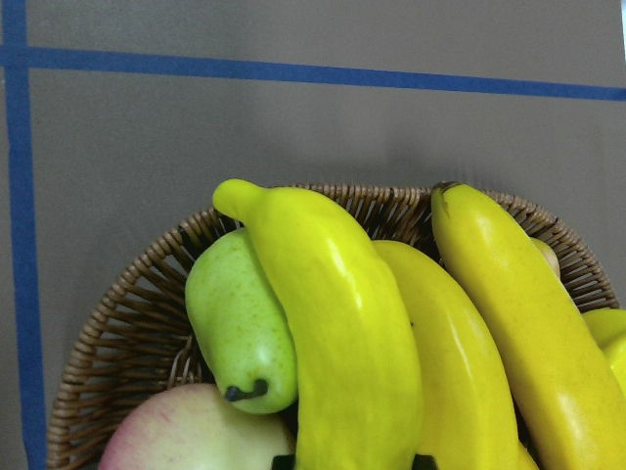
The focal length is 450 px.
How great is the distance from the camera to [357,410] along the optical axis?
0.131 m

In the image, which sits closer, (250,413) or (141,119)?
(250,413)

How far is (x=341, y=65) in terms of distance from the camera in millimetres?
265

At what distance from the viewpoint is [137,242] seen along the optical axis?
0.227 meters

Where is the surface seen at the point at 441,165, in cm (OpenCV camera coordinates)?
(8.1, -4.2, 28.5)

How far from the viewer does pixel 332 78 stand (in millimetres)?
263

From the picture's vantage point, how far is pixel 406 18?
280mm

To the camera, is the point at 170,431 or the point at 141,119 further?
the point at 141,119

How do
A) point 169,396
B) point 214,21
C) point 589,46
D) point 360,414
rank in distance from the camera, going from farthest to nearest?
1. point 589,46
2. point 214,21
3. point 169,396
4. point 360,414

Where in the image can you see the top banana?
(342, 323)

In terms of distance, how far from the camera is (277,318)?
15.6 cm

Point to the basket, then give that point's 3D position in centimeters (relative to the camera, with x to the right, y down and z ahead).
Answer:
(127,332), at (-8.1, 4.3, 19.8)

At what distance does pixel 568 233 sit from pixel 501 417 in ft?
0.500

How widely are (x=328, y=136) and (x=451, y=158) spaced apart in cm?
8.4

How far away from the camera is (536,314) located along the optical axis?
17.4 cm

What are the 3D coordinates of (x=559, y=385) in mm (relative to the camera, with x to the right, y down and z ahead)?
(92, 57, 168)

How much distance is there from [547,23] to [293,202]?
0.272m

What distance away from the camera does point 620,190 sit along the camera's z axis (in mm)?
333

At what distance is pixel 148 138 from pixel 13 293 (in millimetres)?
96

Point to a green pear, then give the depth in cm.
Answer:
[240,323], 15.7 cm

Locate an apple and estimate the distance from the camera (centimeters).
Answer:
(186, 431), 16.4 centimeters
